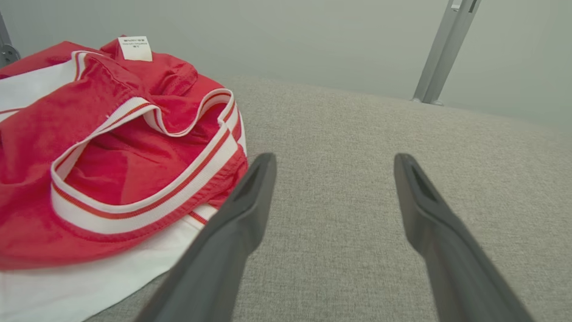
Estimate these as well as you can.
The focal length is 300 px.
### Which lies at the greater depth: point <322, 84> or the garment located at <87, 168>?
point <322, 84>

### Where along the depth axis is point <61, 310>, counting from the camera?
approx. 17.4cm

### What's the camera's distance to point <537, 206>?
approx. 25.9cm

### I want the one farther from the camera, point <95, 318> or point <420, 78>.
point <420, 78>

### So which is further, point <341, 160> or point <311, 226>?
point <341, 160>

